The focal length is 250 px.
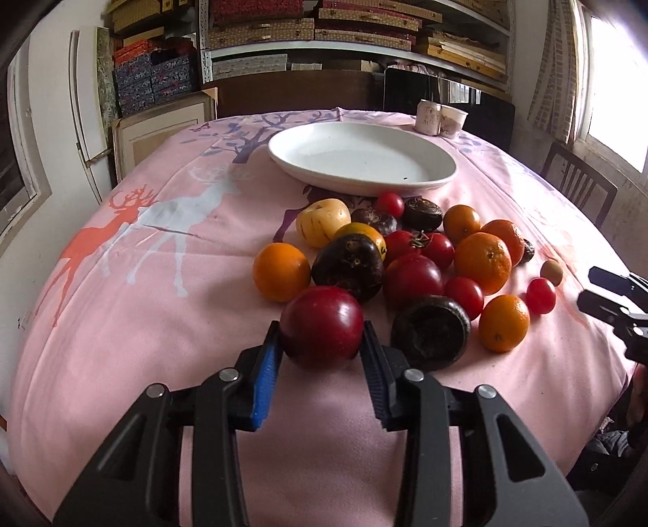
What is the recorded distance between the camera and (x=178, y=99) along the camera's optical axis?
0.914 meters

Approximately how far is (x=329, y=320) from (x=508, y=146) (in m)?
1.868

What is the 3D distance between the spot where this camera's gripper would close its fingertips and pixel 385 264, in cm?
7.2

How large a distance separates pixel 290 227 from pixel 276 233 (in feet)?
0.048

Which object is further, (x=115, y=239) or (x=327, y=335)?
(x=115, y=239)

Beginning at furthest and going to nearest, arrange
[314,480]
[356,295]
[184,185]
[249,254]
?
[184,185]
[249,254]
[356,295]
[314,480]

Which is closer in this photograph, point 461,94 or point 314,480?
point 314,480

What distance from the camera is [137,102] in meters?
0.919

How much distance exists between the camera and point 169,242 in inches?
7.85

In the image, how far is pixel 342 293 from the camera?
111 mm

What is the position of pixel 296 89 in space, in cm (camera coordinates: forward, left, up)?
(104.0, 12.4, 90.7)

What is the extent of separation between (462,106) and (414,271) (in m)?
1.524

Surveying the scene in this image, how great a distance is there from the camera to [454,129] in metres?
0.504

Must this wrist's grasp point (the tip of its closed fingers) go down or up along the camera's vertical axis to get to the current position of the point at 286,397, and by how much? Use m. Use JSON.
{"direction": "down", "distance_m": 0.032}

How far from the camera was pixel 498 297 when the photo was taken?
128 mm

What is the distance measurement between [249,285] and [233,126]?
532 millimetres

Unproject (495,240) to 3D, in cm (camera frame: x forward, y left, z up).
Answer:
(14.7, -12.7, 1.9)

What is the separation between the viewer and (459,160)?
400mm

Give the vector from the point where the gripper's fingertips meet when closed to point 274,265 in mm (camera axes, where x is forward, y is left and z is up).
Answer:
(13, 26, 36)

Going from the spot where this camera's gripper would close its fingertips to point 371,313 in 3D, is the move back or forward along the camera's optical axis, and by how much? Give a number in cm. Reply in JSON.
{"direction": "forward", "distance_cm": 2.4}

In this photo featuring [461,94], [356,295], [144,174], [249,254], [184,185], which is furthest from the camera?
[461,94]

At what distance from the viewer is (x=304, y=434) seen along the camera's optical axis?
0.327ft

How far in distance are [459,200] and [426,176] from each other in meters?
0.056

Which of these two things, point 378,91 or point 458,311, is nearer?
point 458,311

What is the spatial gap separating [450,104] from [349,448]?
1569 millimetres

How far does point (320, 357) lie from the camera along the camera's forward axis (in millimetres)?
99

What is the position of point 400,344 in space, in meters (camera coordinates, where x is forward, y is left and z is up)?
(0.118, -0.041, -0.039)
